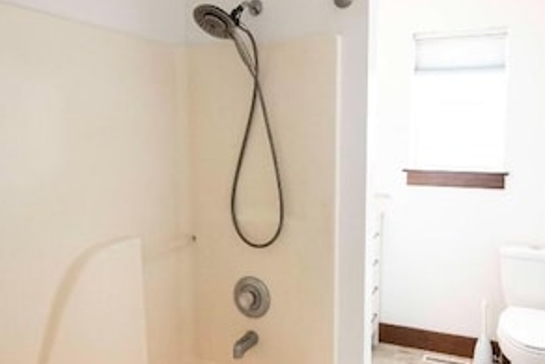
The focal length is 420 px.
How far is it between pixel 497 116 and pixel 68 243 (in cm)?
233

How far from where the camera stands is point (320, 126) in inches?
64.0

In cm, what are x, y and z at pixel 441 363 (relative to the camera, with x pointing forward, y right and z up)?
(253, 108, -114)

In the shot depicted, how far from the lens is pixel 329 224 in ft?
5.39

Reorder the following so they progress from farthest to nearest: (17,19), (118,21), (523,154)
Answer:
(523,154), (118,21), (17,19)

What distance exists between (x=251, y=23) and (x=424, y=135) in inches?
55.8

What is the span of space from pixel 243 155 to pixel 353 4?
74 centimetres

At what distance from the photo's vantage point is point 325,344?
1665 millimetres

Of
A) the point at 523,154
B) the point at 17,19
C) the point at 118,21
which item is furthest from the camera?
the point at 523,154

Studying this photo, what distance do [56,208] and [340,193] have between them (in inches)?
38.8

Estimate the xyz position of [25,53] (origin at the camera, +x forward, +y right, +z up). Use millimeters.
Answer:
(1354, -719, 384)

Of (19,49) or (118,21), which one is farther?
(118,21)

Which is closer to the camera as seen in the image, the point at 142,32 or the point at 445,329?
the point at 142,32

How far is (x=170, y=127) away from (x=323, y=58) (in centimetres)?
73

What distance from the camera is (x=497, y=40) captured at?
7.79 ft

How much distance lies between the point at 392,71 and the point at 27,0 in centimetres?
198

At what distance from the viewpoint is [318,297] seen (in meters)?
1.68

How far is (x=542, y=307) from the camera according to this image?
218 centimetres

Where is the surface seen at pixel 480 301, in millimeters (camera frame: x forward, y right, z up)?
(2470, 1311, -740)

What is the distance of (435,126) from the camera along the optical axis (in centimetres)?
258

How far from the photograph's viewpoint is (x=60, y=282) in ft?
4.82

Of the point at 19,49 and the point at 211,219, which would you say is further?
the point at 211,219

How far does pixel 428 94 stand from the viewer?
2.58 meters
